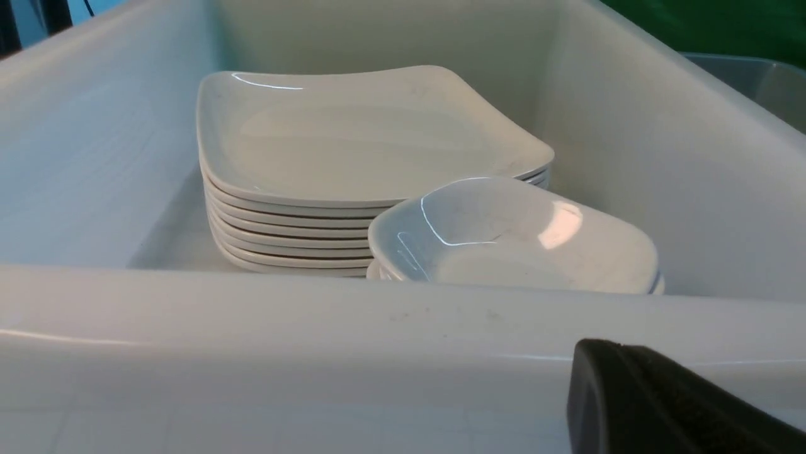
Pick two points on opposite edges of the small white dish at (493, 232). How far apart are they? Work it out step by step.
Actual size ≈ 13.6 cm
Edge pixels: (371, 224), (651, 240)
Size in pixels = √((651 − 371)² + (240 − 224)²) = 280 px
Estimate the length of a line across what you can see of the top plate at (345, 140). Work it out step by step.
Actual size ≈ 24.4 cm
Edge pixels: (199, 142), (527, 132)
Size in pixels = √((527 − 199)² + (142 − 132)²) = 328 px
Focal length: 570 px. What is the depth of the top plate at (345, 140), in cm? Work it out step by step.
Distance from the camera = focal length × actual size / size in pixels = 570 × 24.4 / 328 = 42.4 cm
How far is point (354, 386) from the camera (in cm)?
14.2
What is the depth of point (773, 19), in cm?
61.4
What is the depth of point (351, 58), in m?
0.582
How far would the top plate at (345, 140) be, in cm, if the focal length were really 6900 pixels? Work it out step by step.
Distance from the camera = focal length × actual size / size in pixels = 6900 × 24.4 / 328 = 513.3 cm
